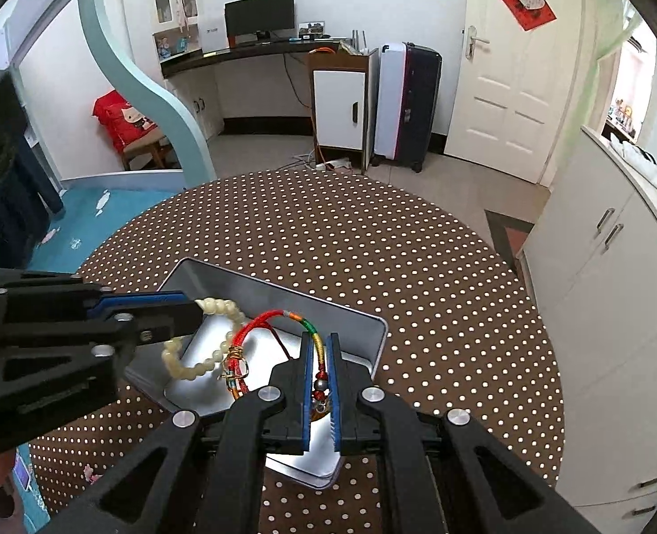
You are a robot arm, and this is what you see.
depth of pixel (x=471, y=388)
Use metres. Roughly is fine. 0.2 m
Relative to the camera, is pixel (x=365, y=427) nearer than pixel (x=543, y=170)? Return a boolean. true
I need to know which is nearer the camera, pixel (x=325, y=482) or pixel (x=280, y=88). pixel (x=325, y=482)
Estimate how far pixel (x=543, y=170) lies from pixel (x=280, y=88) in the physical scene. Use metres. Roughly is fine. 2.1 m
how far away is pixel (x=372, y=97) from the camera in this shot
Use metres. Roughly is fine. 1.3 m
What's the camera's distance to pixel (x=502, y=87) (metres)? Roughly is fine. 1.2 m
